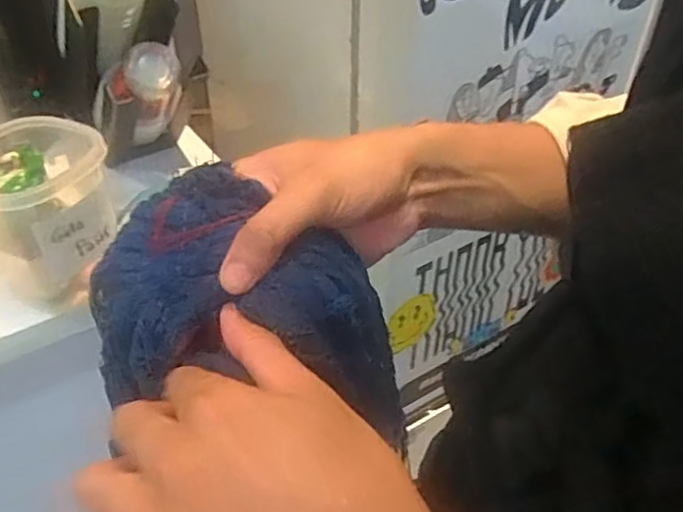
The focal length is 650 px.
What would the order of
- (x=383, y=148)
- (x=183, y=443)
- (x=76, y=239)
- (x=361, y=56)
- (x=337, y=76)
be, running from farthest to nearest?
(x=337, y=76) → (x=361, y=56) → (x=76, y=239) → (x=383, y=148) → (x=183, y=443)

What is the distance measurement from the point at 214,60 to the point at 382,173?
92.7 centimetres

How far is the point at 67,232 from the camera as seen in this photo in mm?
614

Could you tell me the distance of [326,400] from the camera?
244 mm

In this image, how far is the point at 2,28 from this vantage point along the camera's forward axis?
857 mm

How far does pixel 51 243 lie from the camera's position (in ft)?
1.99

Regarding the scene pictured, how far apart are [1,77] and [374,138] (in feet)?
2.42

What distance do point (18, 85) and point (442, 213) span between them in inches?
29.94

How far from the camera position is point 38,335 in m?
0.67

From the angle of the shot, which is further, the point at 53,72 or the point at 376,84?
the point at 53,72

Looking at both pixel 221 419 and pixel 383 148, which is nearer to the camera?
pixel 221 419

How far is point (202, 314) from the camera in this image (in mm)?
283

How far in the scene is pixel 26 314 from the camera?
66.2 centimetres

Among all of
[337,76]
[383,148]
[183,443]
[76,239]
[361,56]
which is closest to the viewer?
[183,443]

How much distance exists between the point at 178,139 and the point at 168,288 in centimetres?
67.8

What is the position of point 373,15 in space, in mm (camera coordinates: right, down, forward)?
(35, -265, 713)

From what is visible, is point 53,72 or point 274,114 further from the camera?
point 274,114

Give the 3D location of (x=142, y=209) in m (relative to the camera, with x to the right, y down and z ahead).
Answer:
(-0.094, -0.022, 0.303)

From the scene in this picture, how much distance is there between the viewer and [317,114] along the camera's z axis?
3.408ft

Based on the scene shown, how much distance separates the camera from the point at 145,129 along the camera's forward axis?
0.81 m

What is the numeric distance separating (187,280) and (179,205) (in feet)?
0.12

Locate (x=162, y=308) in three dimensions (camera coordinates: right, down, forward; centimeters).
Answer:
(-7.9, 2.3, 28.2)

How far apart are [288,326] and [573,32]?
0.81 metres
